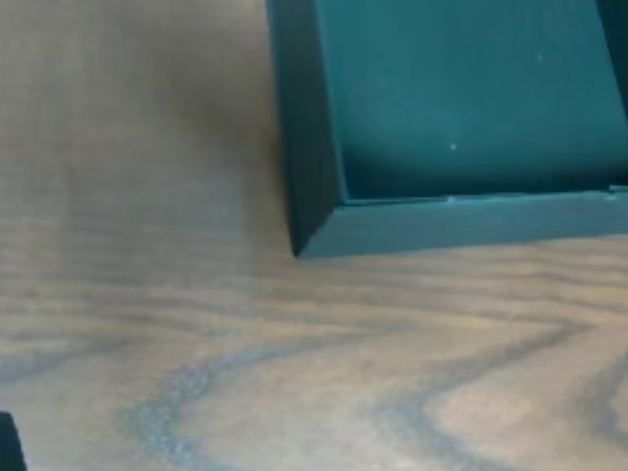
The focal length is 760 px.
what is distance of the spot at 1,286 to the camera
Answer in cm. Round it. Leave out the unit.
33
How far off is the spot at 12,254 from the spot at 172,207 in cm? Round it. Leave out the unit.
7
Could you figure out which of the spot at 612,203 and the spot at 485,302 is farther away?
spot at 485,302
Report the point-to-point distance between the spot at 26,77 and the spot at 485,302. Answer in cm. Round it. Leave out the unit.
24
Quick sanity check: the spot at 172,207 more than 19cm out from the camera?
Yes
How far into the scene is the spot at 246,277, counting from the camera in cm? Round it. Leave out the unit.
35
Quick sanity check: the spot at 26,77 more than 78cm out from the camera?
No
